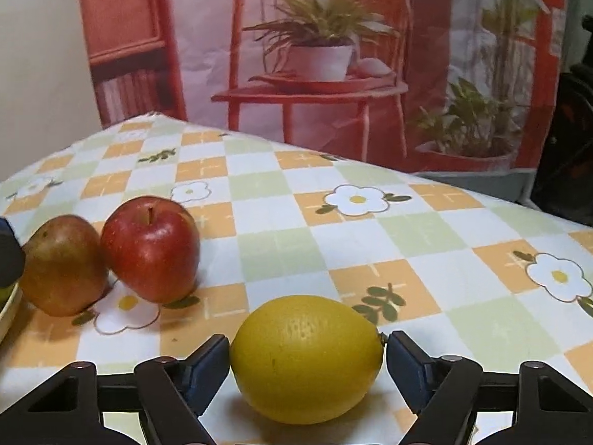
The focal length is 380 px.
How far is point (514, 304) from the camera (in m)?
0.218
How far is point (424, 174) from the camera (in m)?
1.011
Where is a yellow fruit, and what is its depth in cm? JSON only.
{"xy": [304, 357], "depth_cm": 12.3}
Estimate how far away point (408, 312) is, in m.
0.219
